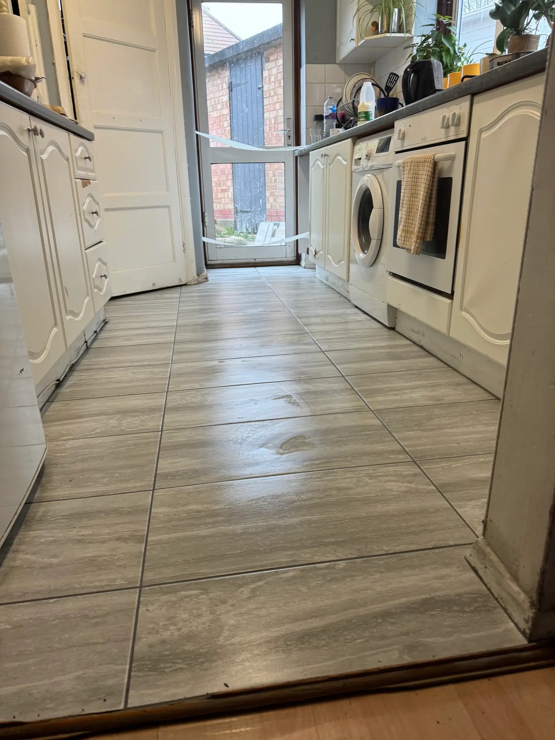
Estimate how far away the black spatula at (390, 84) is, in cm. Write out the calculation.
Endpoints: (395, 72), (385, 96)
Physical size ≈ 15.9 cm
Apparent size = √((395 − 385)² + (96 − 72)²) = 26 px
Focal length ≈ 500 px
Depth = focal length × physical size ÷ apparent size = 500 × 15.9 ÷ 26 = 305.8 cm
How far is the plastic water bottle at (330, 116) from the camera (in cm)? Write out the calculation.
Endpoints: (330, 96), (330, 135)
Physical size ≈ 28.5 cm
Apparent size = 135 − 96 = 39 px
Depth = focal length × physical size ÷ apparent size = 500 × 28.5 ÷ 39 = 365.4 cm
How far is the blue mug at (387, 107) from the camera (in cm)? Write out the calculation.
Endpoints: (375, 105), (399, 105)
Physical size ≈ 12.2 cm
Apparent size = 399 − 375 = 24 px
Depth = focal length × physical size ÷ apparent size = 500 × 12.2 ÷ 24 = 254.2 cm
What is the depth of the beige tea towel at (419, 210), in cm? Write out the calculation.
Endpoints: (419, 155), (415, 255)
Physical size ≈ 37.6 cm
Apparent size = √((419 − 415)² + (255 − 155)²) = 100 px
Depth = focal length × physical size ÷ apparent size = 500 × 37.6 ÷ 100 = 188.0 cm
